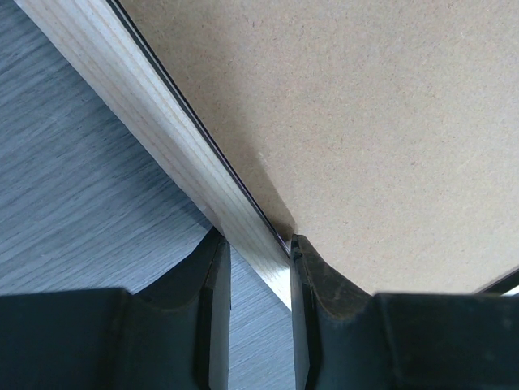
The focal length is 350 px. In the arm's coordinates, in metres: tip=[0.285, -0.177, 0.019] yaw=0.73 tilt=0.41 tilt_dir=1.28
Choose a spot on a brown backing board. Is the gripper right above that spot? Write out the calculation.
Brown backing board: pixel (409, 118)
Where the gripper would land: (264, 238)
Offset right in the image ≈ 0.063 m
Offset up in the image ≈ 0.044 m
Image right, in the arm's axes = (cos(yaw), sin(yaw)) = (cos(0.73), sin(0.73)) = (0.745, 0.667)
Image up, in the arm's axes = (-sin(yaw), cos(yaw)) = (-0.667, 0.745)
Move = offset right * image right + offset up * image up = 0.063 * (0.745, 0.667) + 0.044 * (-0.667, 0.745) = (0.018, 0.075) m
New position = tip + move = (0.285, -0.177) + (0.018, 0.075) = (0.303, -0.102) m
Length of the move = sqrt(0.018^2 + 0.075^2) = 0.077 m
Lined up (within 0.02 m)? 0.077 >= 0.02, so no
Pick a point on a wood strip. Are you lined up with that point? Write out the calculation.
Wood strip: pixel (81, 24)
Where the gripper would land: (264, 238)
Offset right in the image ≈ -0.045 m
Offset up in the image ≈ 0.087 m
Image right, in the arm's axes = (cos(yaw), sin(yaw)) = (cos(0.73), sin(0.73)) = (0.745, 0.667)
Image up, in the arm's axes = (-sin(yaw), cos(yaw)) = (-0.667, 0.745)
Move = offset right * image right + offset up * image up = -0.045 * (0.745, 0.667) + 0.087 * (-0.667, 0.745) = (-0.092, 0.035) m
New position = tip + move = (0.285, -0.177) + (-0.092, 0.035) = (0.193, -0.142) m
Length of the move = sqrt((-0.092)^2 + 0.035^2) = 0.098 m
Lined up (within 0.02 m)? 0.098 >= 0.02, so no
